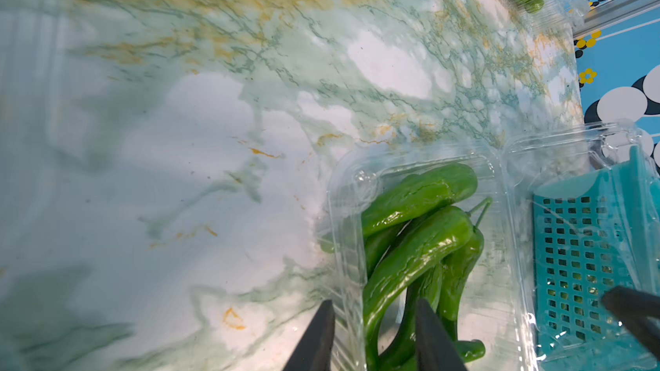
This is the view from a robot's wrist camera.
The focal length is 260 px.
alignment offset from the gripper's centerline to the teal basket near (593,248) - right 22.7 centimeters, then down 10.5 centimeters
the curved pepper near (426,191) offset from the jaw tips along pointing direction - 7.4 centimeters
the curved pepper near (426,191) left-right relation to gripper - right
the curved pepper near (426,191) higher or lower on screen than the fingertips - higher
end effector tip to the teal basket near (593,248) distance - 28.7 centimeters
